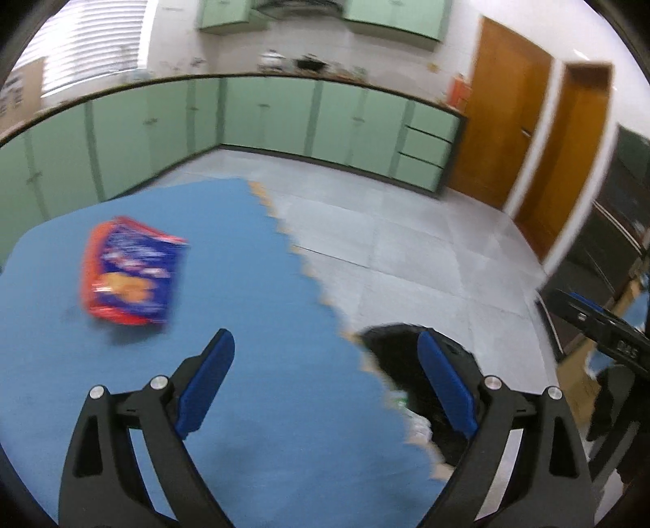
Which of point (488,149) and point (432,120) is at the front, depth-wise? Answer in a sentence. From the camera's viewpoint, the closer of point (488,149) and point (432,120) is point (432,120).
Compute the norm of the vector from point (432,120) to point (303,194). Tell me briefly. Straight-line distance, point (432,120) to point (303,194): 1.14 meters.
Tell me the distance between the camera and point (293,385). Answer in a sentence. The estimated depth of point (293,385) from the camera is 0.16 meters.
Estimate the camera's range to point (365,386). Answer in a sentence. Judging by eye, point (365,386) is 0.16 meters from the camera.
